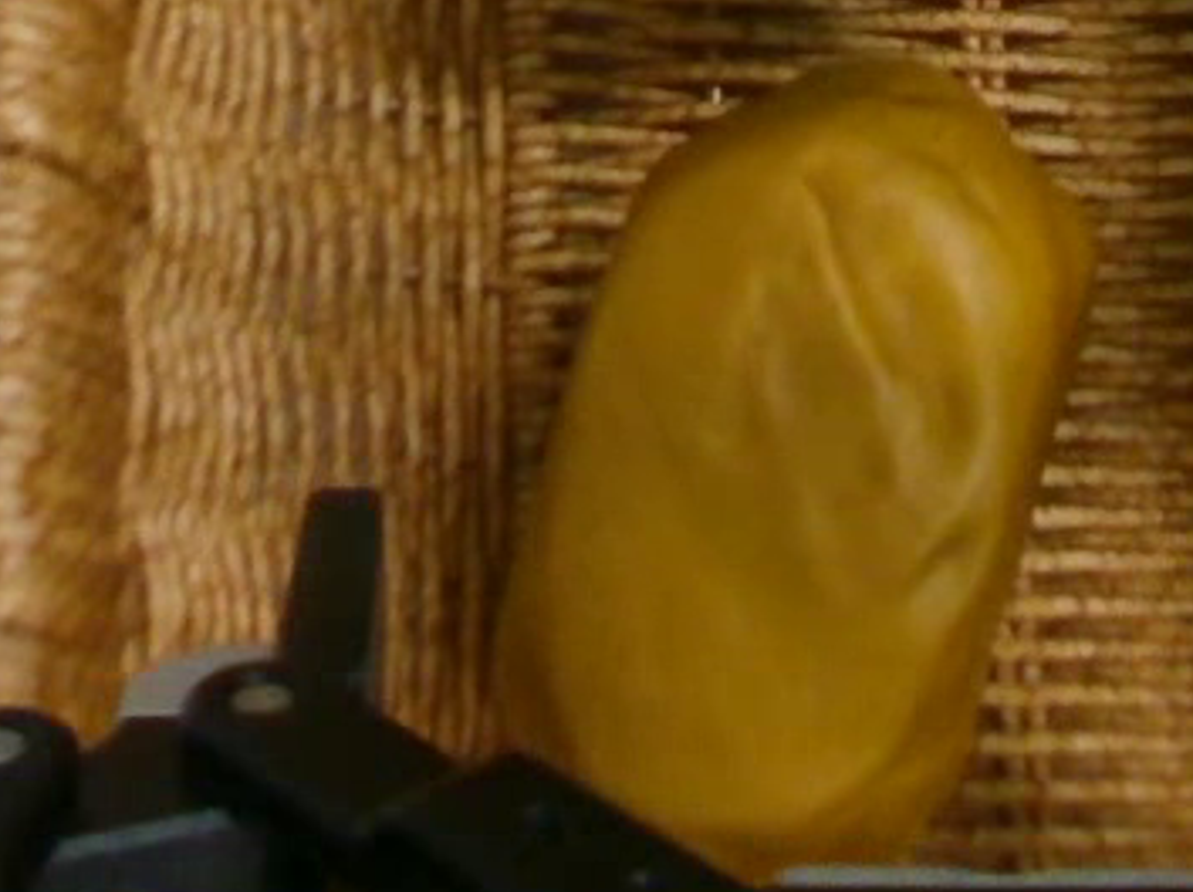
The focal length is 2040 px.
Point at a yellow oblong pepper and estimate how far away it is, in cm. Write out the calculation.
Pixel: (809, 457)
Endpoints: (561, 400), (1025, 524)
Size in pixels = √((1025 - 561)² + (524 - 400)²) = 480 px
Real size ≈ 4.7 cm
Distance = focal length × real size / size in pixels = 2040 × 4.7 / 480 = 20.0 cm
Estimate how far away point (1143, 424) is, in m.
0.246
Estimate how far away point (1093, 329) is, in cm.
24.9
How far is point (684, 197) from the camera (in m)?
0.211
